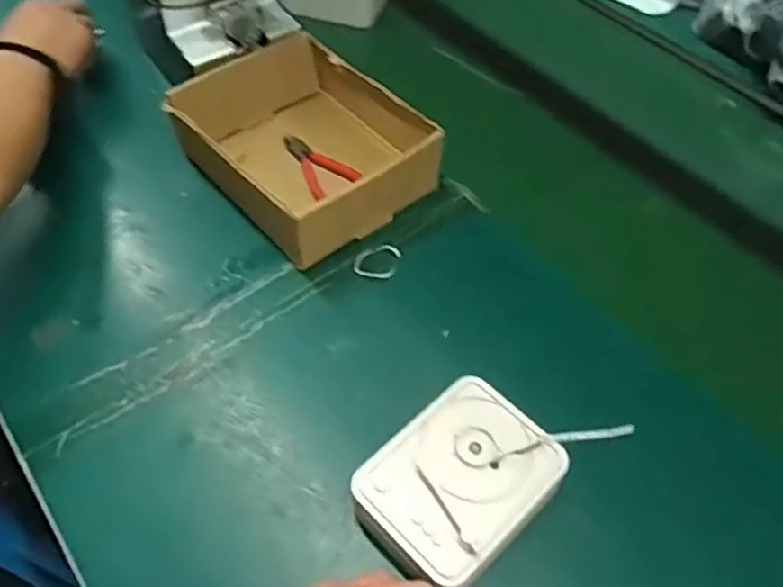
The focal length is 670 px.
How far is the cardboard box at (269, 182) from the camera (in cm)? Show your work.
Endpoints: (230, 60), (391, 221)
Physical size ≈ 22.1 cm
Size in the image = √((391 − 230)² + (221 − 60)²) = 228 px
Distance from the camera = focal length × physical size / size in the image = 670 × 22.1 / 228 = 64.9 cm
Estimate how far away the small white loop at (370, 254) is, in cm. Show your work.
Endpoints: (355, 257), (401, 257)
Physical size ≈ 4.2 cm
Size in the image = 401 − 355 = 46 px
Distance from the camera = focal length × physical size / size in the image = 670 × 4.2 / 46 = 61.2 cm
